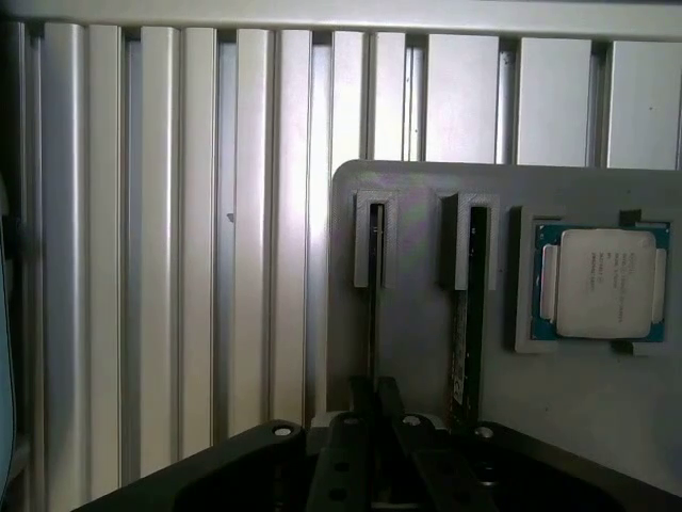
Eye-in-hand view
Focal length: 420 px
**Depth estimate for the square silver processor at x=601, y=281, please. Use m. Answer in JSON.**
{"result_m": 0.160}

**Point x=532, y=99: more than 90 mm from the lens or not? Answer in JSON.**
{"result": true}

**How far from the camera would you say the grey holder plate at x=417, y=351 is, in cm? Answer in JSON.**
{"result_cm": 17.4}

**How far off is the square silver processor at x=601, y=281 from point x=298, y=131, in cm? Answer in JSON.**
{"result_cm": 13.5}

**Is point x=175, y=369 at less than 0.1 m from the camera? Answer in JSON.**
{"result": false}

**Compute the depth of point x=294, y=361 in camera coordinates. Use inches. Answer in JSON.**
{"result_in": 7.2}

